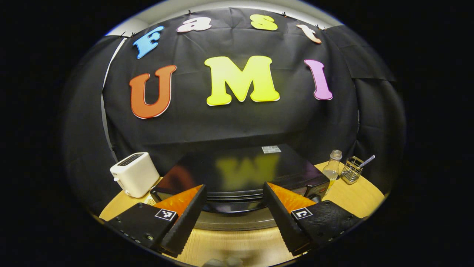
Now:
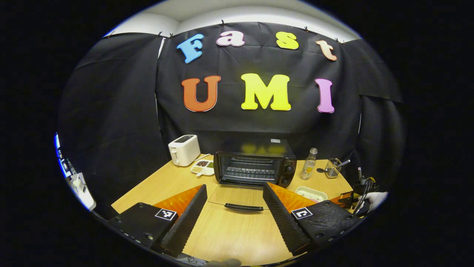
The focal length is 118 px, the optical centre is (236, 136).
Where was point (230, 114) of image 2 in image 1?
[192, 115]
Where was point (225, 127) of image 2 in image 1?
[187, 137]
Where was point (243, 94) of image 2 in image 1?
[208, 85]
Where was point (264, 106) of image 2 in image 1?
[241, 99]
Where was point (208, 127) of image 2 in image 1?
[164, 139]
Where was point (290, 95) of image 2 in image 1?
[275, 80]
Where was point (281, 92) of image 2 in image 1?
[263, 77]
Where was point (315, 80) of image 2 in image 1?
[304, 61]
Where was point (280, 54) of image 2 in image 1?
[256, 35]
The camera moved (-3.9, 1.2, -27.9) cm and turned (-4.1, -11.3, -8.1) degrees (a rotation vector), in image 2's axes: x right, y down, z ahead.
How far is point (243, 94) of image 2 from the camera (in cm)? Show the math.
Match in image 1: (208, 85)
Lens distortion: too large to triangulate
Depth: about 74.9 cm
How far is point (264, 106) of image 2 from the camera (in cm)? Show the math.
Match in image 1: (241, 99)
Lens distortion: too large to triangulate
Depth: about 74.7 cm
